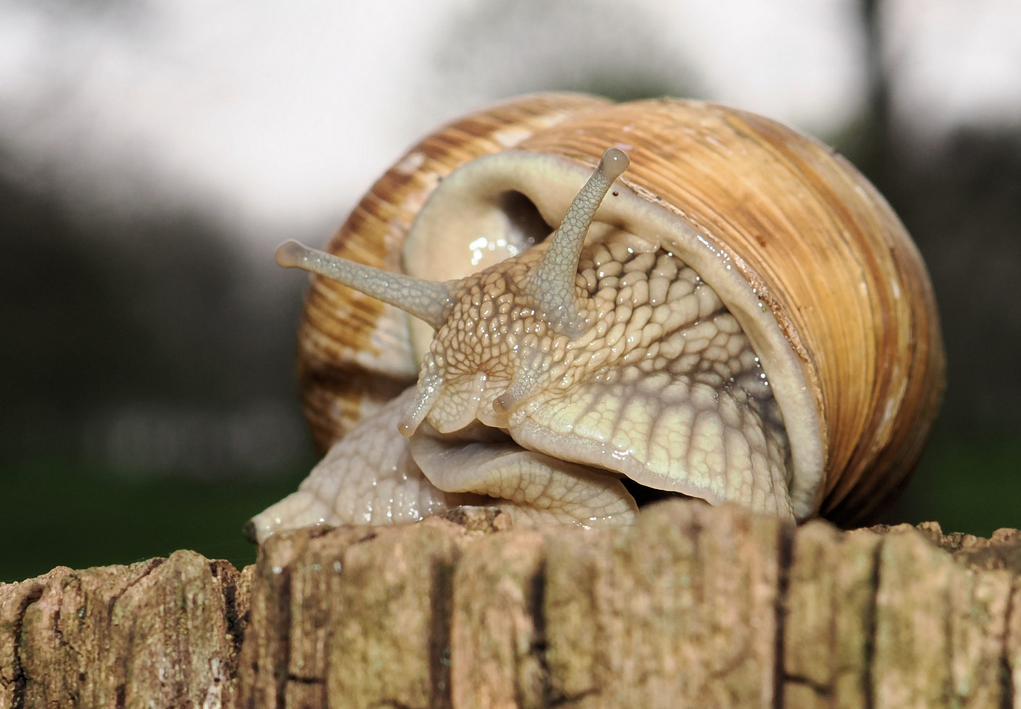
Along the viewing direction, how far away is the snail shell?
about 3.0 inches
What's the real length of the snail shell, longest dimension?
about 1.7 inches
